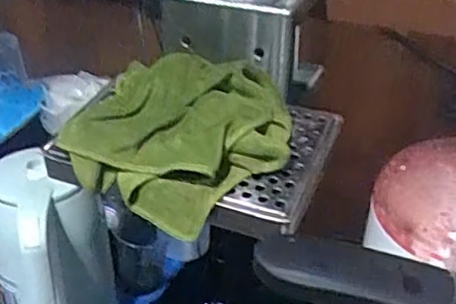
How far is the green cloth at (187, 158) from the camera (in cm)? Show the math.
Opposite edges: (94, 193), (249, 65)
Physical span ≈ 17.3 cm
Apparent span = √((249 - 94)² + (193 - 65)²) = 201 px
Focal length ≈ 600 px
Distance from the camera = focal length × physical span / apparent span = 600 × 17.3 / 201 = 51.6 cm
